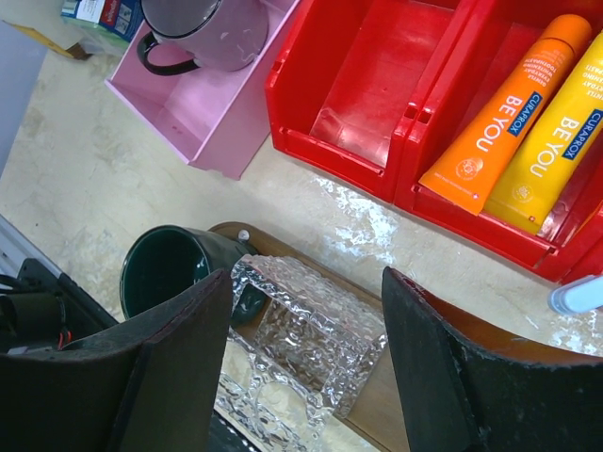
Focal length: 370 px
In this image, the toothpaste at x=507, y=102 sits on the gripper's right.
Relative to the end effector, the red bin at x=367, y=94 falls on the right.
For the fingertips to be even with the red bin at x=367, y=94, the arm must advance 222 mm.
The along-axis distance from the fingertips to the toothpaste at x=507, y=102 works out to 143 mm.
